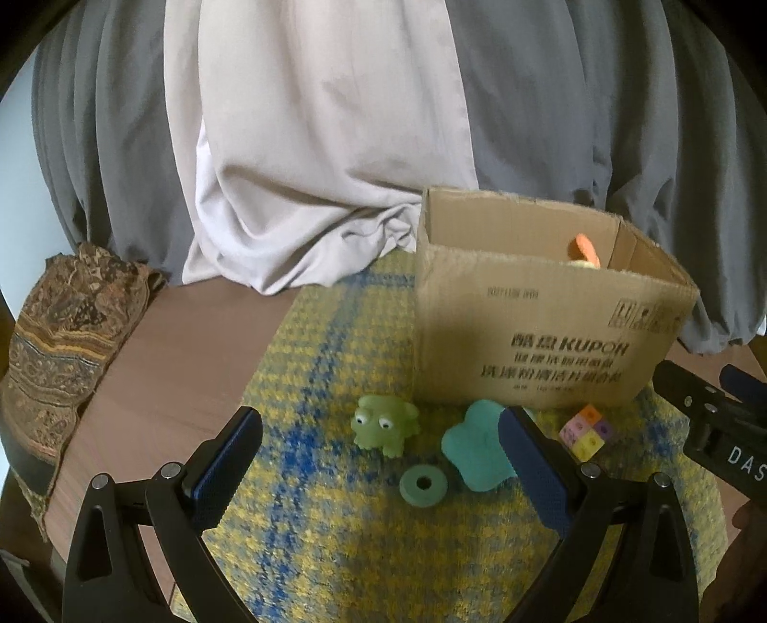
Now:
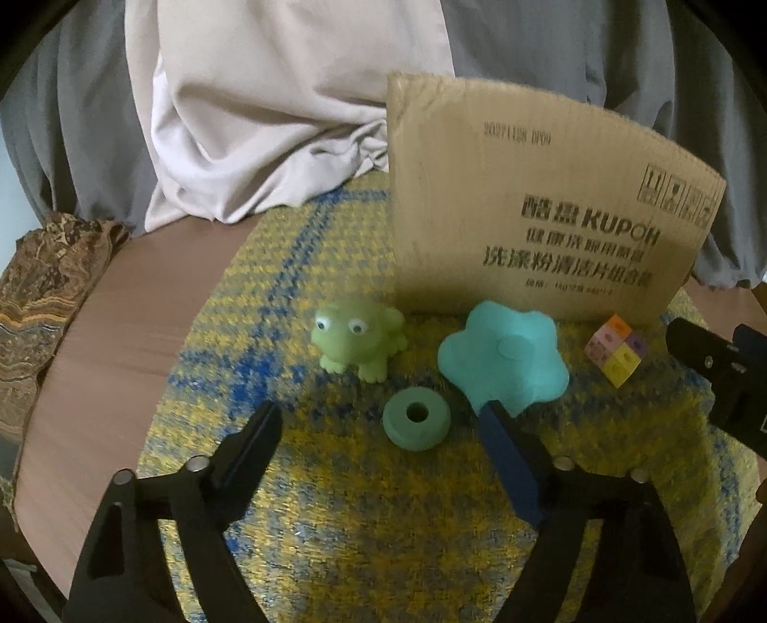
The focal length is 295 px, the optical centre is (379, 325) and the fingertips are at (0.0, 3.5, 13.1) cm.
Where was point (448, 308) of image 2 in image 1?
[452, 402]
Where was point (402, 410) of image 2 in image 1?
[413, 481]
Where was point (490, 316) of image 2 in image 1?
[483, 412]
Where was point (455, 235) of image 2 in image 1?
[460, 358]
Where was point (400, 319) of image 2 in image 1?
[416, 413]
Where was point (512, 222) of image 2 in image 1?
[504, 350]
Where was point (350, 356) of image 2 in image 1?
[378, 443]
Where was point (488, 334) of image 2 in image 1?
[480, 427]
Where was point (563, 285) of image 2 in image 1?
[543, 387]
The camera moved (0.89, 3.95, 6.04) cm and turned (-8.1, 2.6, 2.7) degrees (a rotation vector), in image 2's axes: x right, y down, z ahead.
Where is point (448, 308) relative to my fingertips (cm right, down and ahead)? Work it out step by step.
In image 1: (452, 402)
Lens distortion: too large to triangulate
Depth by eye ≈ 19.2 cm
Right of the camera = (x - centre x) × depth / focal length = (448 - 379) × 19.2 / 295 = 4.5 cm
Down from the camera = (y - centre y) × depth / focal length = (308 - 325) × 19.2 / 295 = -1.1 cm
From the fingertips = (right, down, depth) - fingertips = (4.5, -1.1, 19.2) - (0.0, 3.5, 13.1) = (4.5, -4.6, 6.1) cm
If I closed now, would that point be between the fingertips? no
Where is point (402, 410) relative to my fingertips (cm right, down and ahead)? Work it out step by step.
In image 1: (413, 481)
Lens distortion: too large to triangulate
Depth by eye ≈ 14.2 cm
Right of the camera = (x - centre x) × depth / focal length = (402 - 379) × 14.2 / 295 = 1.1 cm
Down from the camera = (y - centre y) × depth / focal length = (410 - 325) × 14.2 / 295 = 4.1 cm
From the fingertips = (right, down, depth) - fingertips = (1.1, 4.1, 14.2) - (0.0, 3.5, 13.1) = (1.1, 0.6, 1.1) cm
If I closed now, would that point be between the fingertips? maybe
